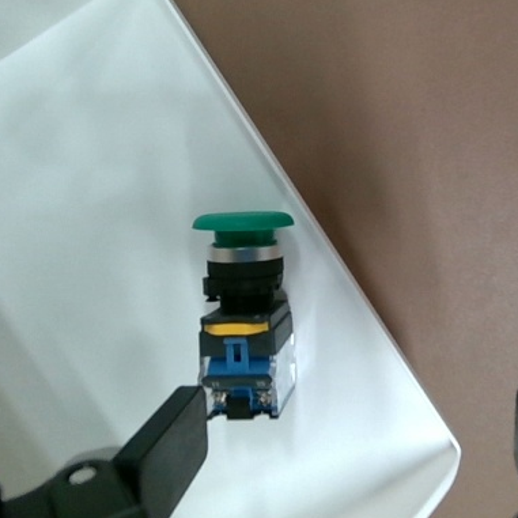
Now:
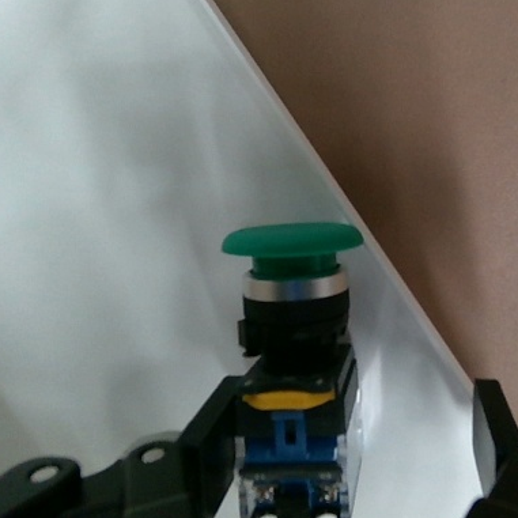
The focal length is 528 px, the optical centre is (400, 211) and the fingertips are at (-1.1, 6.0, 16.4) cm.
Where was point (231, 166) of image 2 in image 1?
[210, 170]
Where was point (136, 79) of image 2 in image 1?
[132, 104]
